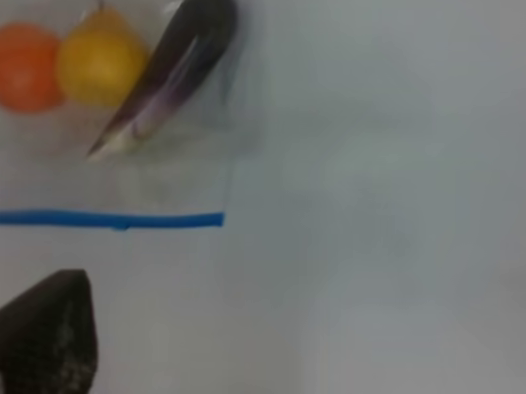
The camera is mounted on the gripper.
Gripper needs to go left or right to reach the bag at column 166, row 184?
left
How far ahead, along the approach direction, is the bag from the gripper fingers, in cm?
33.6 centimeters
